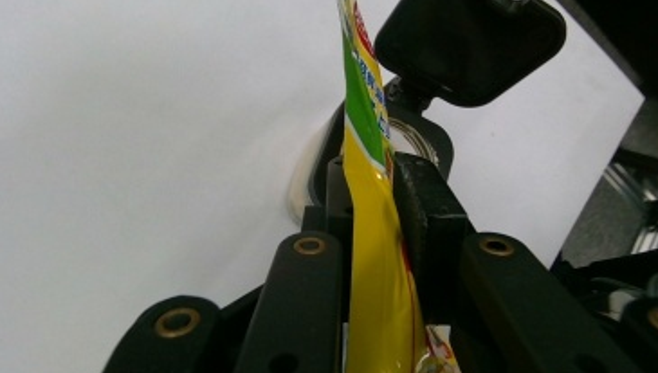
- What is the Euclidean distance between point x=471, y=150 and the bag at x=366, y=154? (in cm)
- 25.6 centimeters.
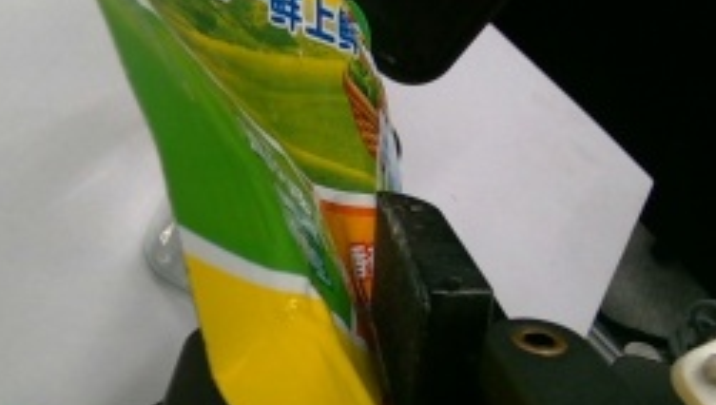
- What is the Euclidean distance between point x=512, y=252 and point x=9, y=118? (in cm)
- 28.3 centimeters.
